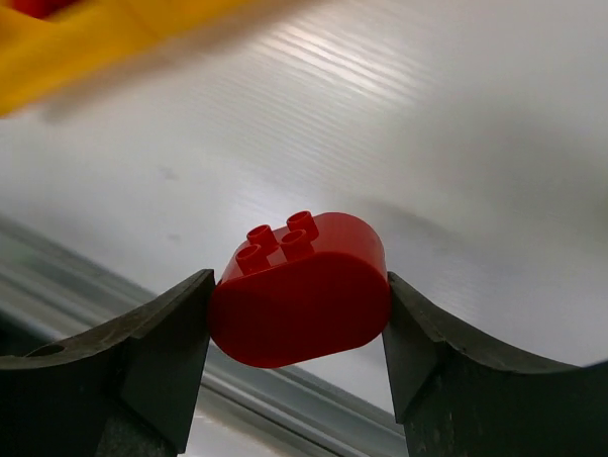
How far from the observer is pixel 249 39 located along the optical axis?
20.4 cm

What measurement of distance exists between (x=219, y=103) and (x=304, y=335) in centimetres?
14.3

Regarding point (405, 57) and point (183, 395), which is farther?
point (405, 57)

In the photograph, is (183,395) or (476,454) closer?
(476,454)

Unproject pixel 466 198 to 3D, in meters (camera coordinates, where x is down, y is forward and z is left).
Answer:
(-0.015, 0.198, -0.082)

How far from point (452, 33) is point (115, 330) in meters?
0.181

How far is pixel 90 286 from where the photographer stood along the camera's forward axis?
11.06 inches

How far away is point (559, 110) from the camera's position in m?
0.176

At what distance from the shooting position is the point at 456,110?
0.188 meters

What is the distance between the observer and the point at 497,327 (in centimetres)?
21.1

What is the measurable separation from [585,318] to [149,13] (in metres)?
0.256

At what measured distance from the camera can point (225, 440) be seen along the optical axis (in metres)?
0.280

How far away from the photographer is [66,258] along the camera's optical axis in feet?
0.914

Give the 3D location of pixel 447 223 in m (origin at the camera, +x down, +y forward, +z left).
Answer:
(-0.002, 0.203, -0.074)

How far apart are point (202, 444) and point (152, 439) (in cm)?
22.7

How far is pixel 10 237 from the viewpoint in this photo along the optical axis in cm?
28.8

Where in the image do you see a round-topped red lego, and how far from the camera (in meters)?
(301, 292), 0.125 meters

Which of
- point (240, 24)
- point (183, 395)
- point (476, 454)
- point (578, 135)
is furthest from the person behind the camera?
point (240, 24)
